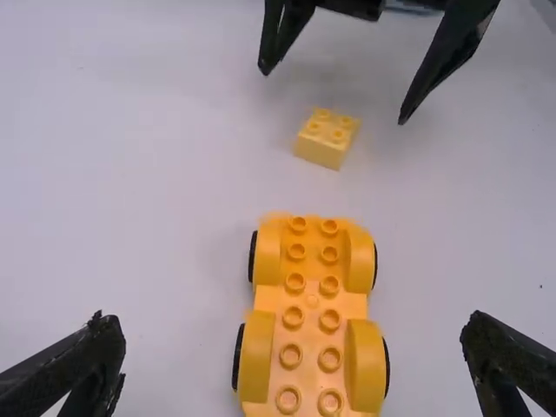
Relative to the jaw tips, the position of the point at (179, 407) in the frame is lower.
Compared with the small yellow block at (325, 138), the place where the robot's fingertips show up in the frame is lower.
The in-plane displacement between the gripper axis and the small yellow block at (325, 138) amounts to 0.025 meters right and 0.018 meters up.
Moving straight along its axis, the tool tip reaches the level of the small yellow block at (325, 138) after 0.150 meters.
